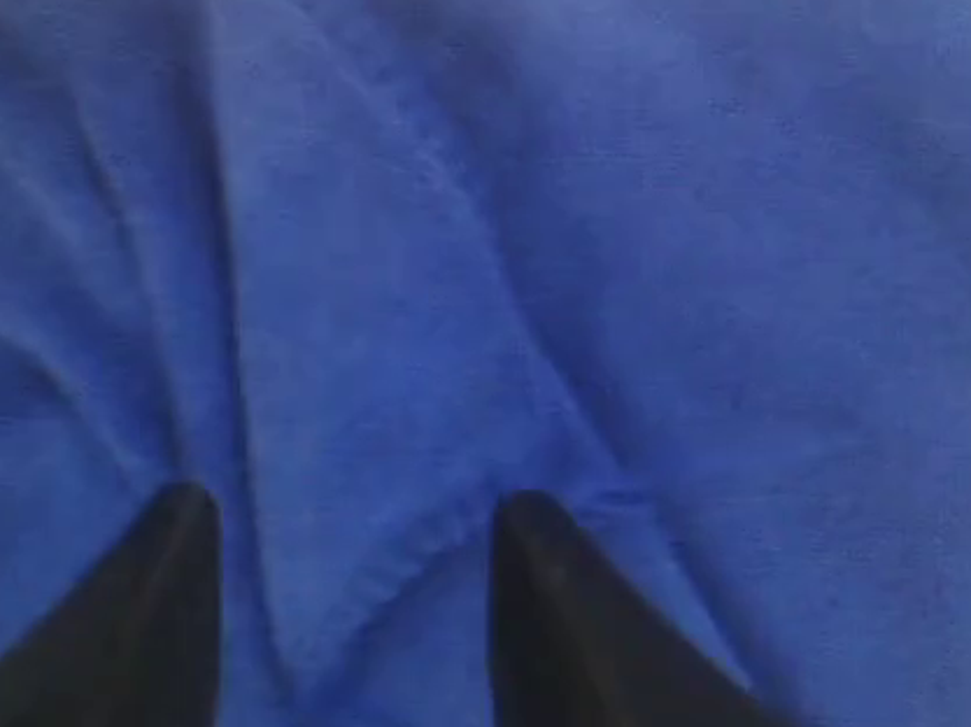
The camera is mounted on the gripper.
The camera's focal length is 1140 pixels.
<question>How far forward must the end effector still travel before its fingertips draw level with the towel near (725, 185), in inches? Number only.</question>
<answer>2.3</answer>
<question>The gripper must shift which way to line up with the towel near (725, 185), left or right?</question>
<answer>right</answer>
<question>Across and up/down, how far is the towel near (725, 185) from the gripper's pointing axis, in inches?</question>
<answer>right 2.2, then up 1.0</answer>
